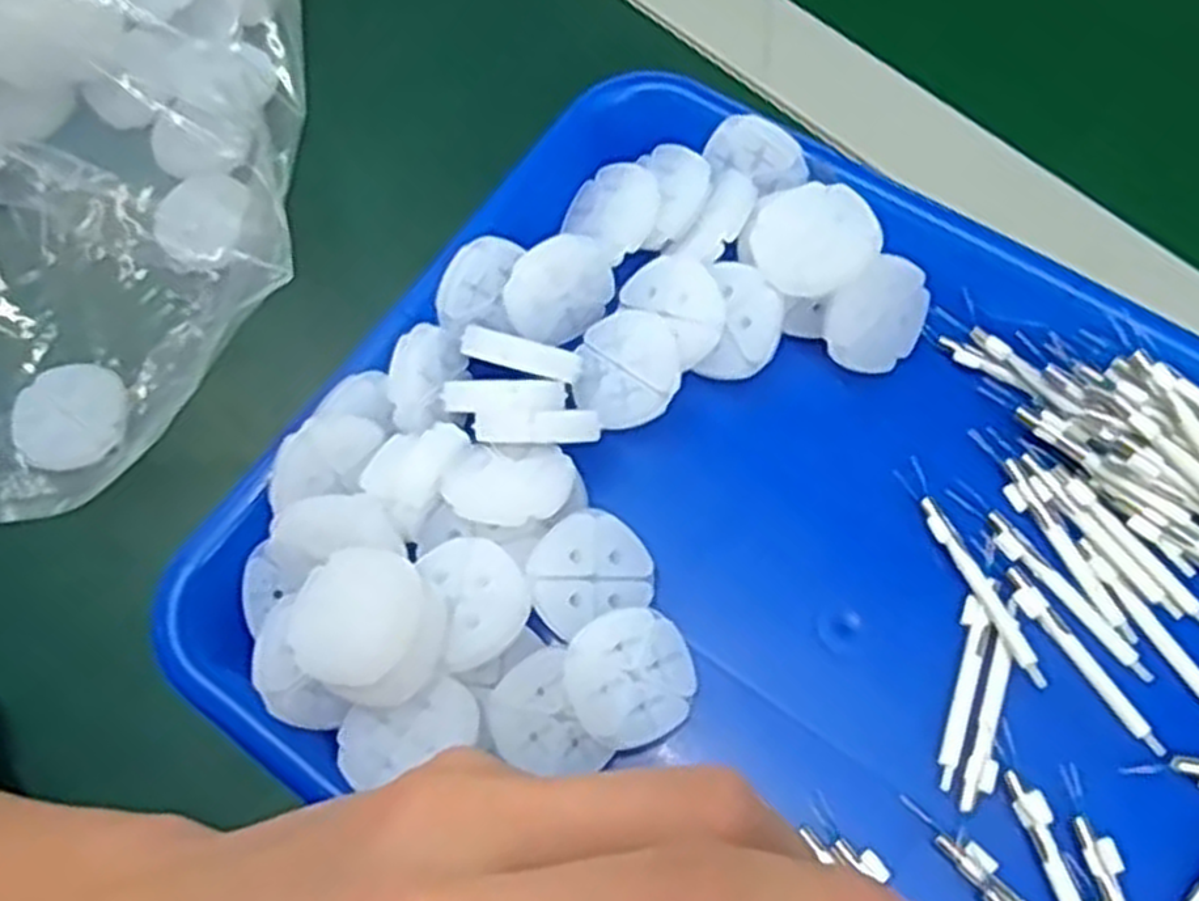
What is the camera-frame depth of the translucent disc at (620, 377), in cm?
31.1
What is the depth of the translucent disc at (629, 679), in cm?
27.9
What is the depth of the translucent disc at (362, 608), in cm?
26.5
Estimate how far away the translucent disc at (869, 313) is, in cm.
30.8
